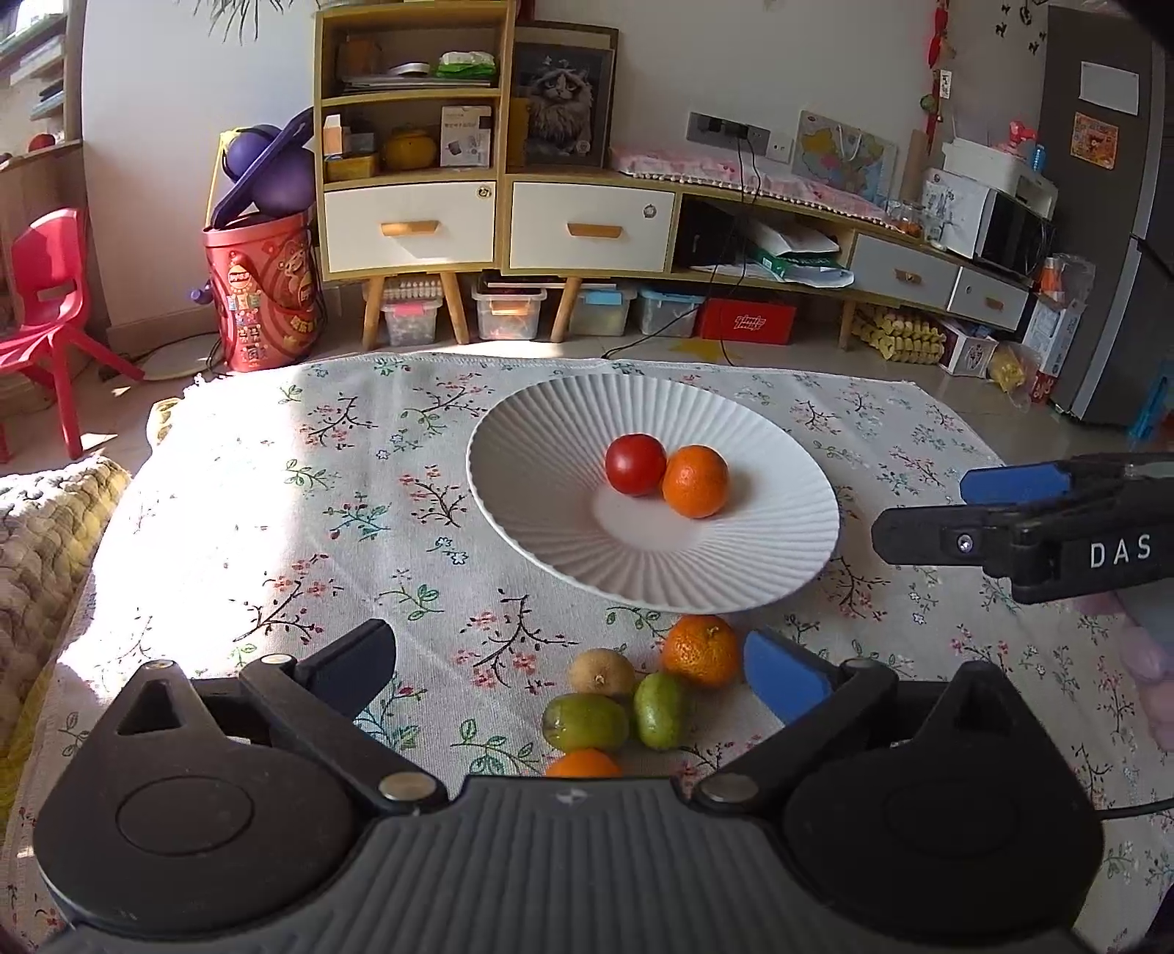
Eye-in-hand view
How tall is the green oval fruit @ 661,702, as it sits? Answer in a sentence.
It's 2.2 cm tall.

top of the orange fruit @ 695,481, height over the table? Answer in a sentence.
It reaches 4.3 cm.

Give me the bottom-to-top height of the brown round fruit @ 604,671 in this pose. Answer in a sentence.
It stands 1.8 cm high.

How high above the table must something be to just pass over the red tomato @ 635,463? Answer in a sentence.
It reaches 3.6 cm.

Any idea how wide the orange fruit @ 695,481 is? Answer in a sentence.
I'd say 3.8 cm.

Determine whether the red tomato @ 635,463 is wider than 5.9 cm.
no

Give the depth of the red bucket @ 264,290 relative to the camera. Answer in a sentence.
It's 99.4 cm away.

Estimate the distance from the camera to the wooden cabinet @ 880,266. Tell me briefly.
125.9 cm, roughly.

